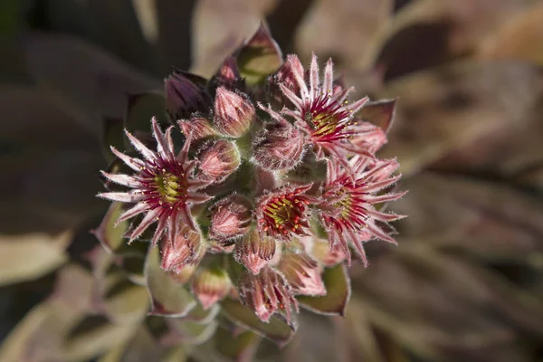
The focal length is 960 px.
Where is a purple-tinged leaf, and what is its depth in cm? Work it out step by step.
Location: (259, 57)
Edges: (249, 84), (268, 30)
Span in the image = sqrt((268 - 249)**2 + (84 - 30)**2) = 57 px
True span ~ 1.3 cm
Distance = focal length * true span / span in the image = 960 * 1.3 / 57 = 21.9 cm
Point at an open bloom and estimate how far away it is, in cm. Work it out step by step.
Location: (158, 186)
Edges: (152, 119), (169, 242)
Span in the image = sqrt((169 - 152)**2 + (242 - 119)**2) = 124 px
True span ~ 2.4 cm
Distance = focal length * true span / span in the image = 960 * 2.4 / 124 = 18.6 cm
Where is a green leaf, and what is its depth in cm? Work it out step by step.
Location: (257, 325)
Edges: (221, 305), (293, 335)
Span in the image = sqrt((293 - 221)**2 + (335 - 305)**2) = 78 px
True span ~ 1.7 cm
Distance = focal length * true span / span in the image = 960 * 1.7 / 78 = 20.9 cm
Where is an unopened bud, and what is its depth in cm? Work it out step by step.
Location: (267, 294)
Edges: (241, 281), (297, 309)
Span in the image = sqrt((297 - 241)**2 + (309 - 281)**2) = 63 px
True span ~ 1.3 cm
Distance = focal length * true span / span in the image = 960 * 1.3 / 63 = 19.8 cm
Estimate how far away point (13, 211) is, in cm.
27.1
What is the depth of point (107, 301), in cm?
24.1
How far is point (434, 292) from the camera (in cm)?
27.7
